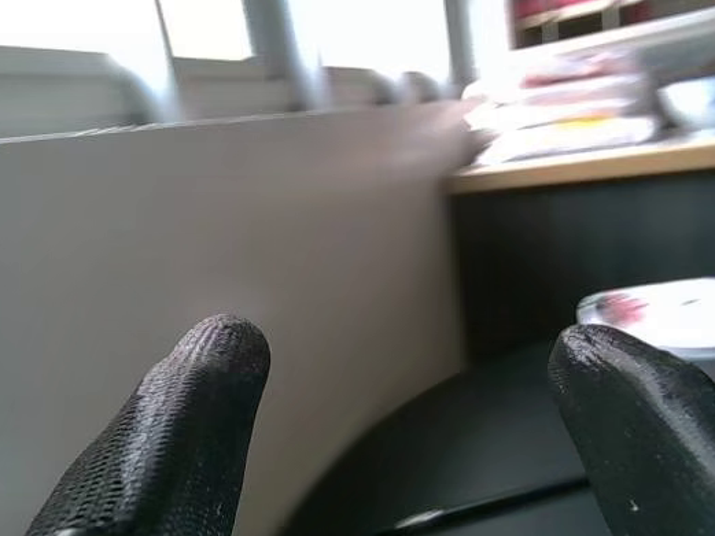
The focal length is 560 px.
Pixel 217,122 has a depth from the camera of 0.329 metres.
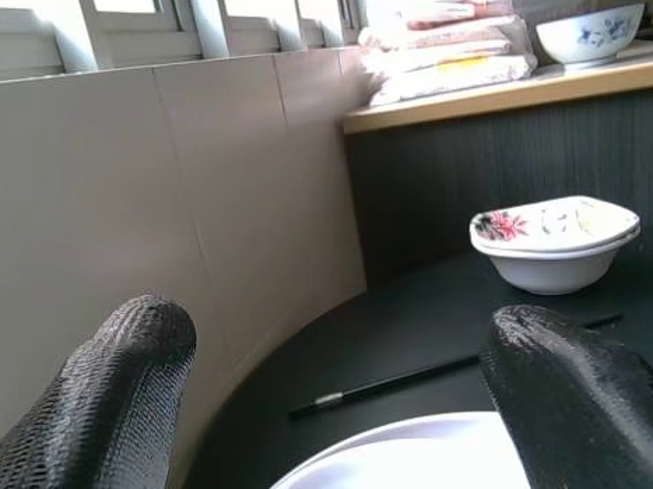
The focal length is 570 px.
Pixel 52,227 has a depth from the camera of 0.303 metres.
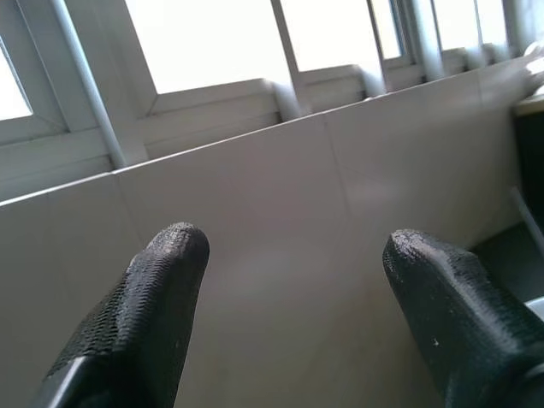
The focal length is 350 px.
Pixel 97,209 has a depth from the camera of 0.204 metres.
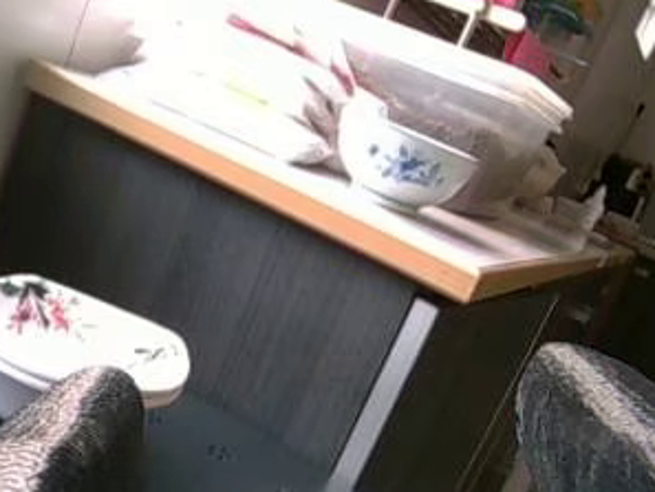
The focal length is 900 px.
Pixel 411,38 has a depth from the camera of 0.897 metres.
